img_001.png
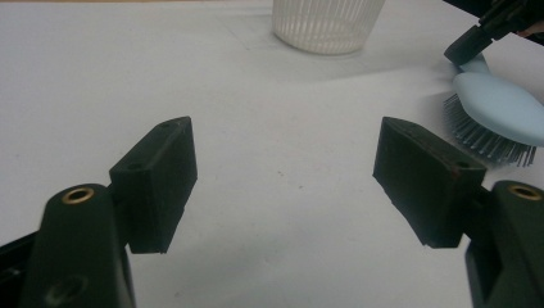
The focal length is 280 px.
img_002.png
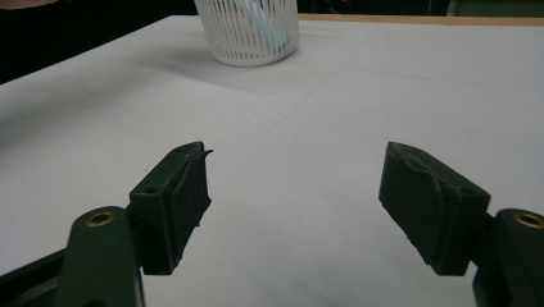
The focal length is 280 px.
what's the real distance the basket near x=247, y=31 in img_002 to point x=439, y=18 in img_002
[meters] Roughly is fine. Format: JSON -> {"estimate_m": 0.30}
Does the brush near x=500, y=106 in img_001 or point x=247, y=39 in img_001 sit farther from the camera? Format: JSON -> {"estimate": "point x=247, y=39 in img_001"}
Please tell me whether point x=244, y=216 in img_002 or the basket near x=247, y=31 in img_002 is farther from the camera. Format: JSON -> {"estimate": "basket near x=247, y=31 in img_002"}
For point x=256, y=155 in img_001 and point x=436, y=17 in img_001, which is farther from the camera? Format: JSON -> {"estimate": "point x=436, y=17 in img_001"}
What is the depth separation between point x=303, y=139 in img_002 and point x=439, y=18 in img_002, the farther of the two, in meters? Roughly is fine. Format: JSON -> {"estimate_m": 0.19}
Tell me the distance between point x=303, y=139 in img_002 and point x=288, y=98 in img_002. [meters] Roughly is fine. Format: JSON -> {"estimate_m": 0.07}
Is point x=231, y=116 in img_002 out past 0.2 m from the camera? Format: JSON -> {"estimate": true}
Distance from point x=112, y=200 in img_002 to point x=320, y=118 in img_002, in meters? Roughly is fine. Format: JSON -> {"estimate_m": 0.18}
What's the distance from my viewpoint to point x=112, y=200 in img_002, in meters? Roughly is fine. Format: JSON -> {"estimate_m": 0.21}
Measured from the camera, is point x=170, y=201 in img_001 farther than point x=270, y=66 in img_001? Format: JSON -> {"estimate": false}
